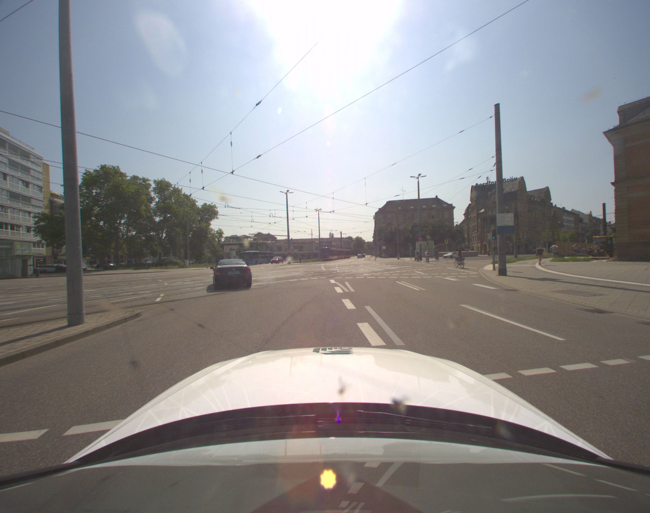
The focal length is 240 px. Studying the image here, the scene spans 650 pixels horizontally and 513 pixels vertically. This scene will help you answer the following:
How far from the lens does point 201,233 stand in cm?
6090

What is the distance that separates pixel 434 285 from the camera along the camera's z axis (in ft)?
38.1

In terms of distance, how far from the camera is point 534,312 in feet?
20.6

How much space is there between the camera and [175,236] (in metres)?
52.6

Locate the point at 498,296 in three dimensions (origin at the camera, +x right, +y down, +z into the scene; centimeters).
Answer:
(599, 145, 863)

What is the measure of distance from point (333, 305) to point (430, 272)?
12749mm

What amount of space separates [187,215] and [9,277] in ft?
105

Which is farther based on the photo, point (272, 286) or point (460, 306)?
point (272, 286)

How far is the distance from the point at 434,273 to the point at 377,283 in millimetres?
6670

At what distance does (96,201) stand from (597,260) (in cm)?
7184

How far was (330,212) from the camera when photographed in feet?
76.1

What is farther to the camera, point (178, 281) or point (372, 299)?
point (178, 281)

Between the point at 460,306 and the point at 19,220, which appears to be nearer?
the point at 460,306

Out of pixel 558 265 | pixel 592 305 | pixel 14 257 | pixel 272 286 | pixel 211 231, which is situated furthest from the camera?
pixel 211 231

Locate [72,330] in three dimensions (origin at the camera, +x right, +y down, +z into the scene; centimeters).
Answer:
(-505, 146, 479)

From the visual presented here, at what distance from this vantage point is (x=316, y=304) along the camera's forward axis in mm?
7612

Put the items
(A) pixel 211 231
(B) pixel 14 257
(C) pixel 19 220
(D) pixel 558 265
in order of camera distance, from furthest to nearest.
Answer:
(A) pixel 211 231, (C) pixel 19 220, (B) pixel 14 257, (D) pixel 558 265

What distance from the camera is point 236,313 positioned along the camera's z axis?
21.6 feet

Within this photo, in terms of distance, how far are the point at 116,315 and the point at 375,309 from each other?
6602 millimetres

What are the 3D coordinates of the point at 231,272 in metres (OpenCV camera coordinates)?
(-4.39, 0.75, 10.90)

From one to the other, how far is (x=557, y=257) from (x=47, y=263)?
85.9 metres

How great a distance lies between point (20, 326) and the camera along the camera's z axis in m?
5.60

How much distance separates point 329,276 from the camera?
53.6 ft
